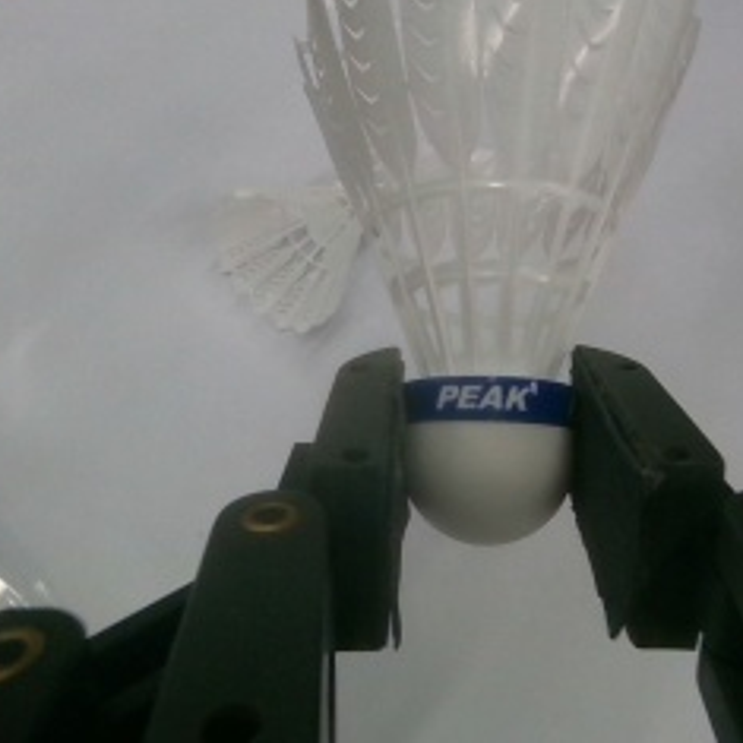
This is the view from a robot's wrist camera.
Not the length, the width: how wide is the white shuttlecock at (289, 232) in inches?
2.3

How far is the white shuttlecock at (289, 232) from where the picture was taken in inches?
12.4

